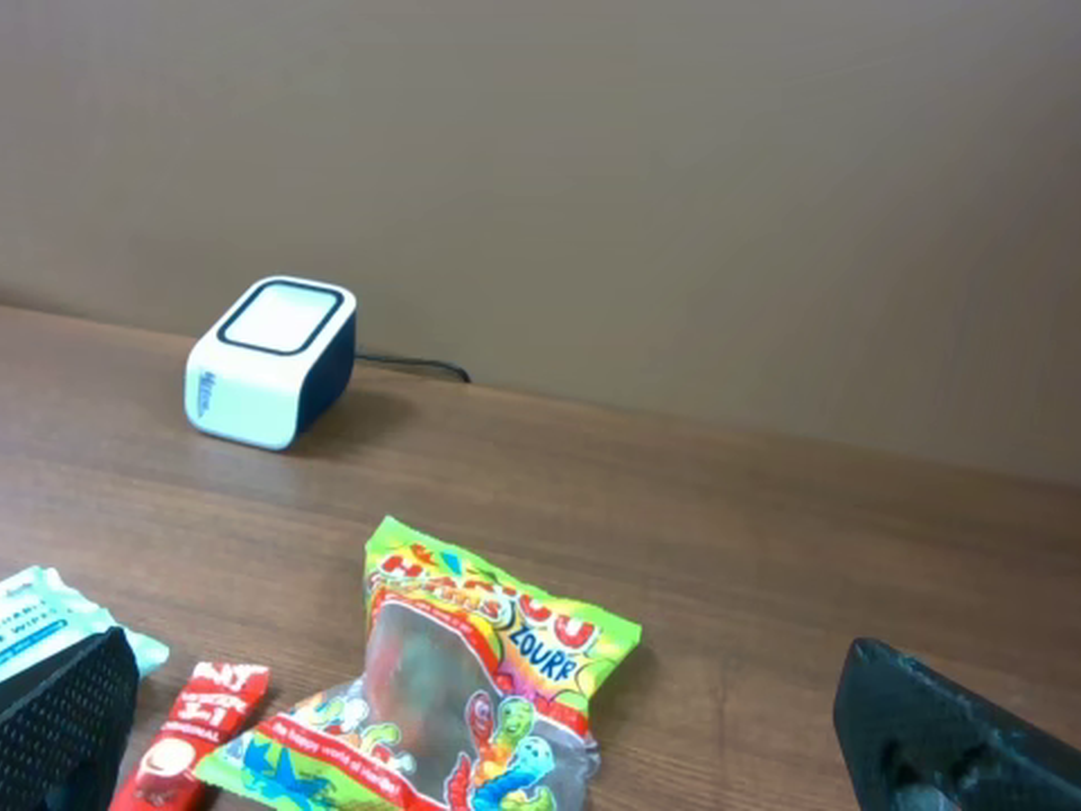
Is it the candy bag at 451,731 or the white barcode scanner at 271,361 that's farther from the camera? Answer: I'd go with the white barcode scanner.
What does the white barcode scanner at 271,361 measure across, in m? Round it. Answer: 0.10 m, roughly.
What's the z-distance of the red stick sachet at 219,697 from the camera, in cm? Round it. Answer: 30 cm.
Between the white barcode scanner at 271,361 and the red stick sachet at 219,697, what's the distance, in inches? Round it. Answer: 10 in
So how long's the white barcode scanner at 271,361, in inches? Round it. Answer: Somewhere around 6 in.
